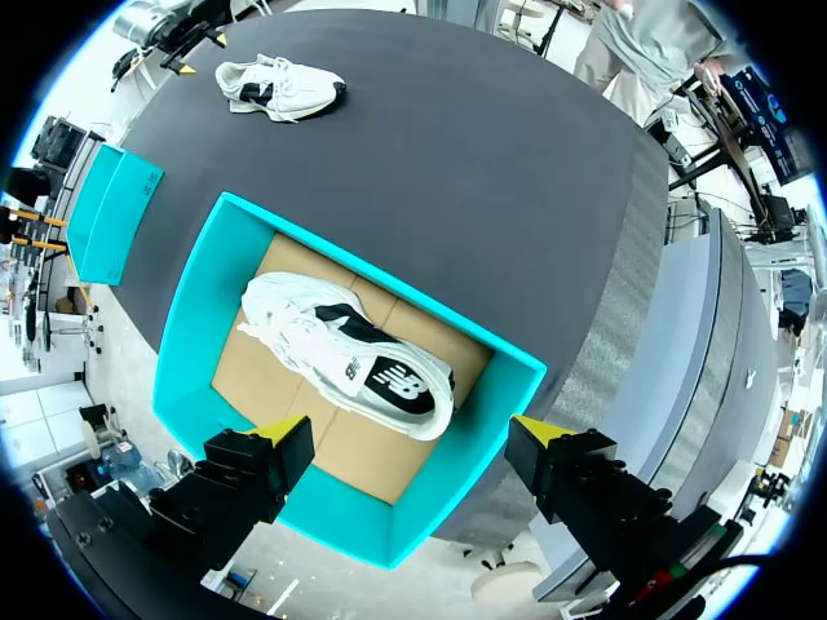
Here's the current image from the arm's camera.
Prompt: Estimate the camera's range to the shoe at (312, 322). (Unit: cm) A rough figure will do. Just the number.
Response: 26

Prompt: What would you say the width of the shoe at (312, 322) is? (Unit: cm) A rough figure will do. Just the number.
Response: 9

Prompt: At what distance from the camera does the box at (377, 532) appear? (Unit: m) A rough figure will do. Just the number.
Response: 0.28

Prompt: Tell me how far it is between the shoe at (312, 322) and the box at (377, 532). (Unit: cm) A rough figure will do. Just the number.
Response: 29

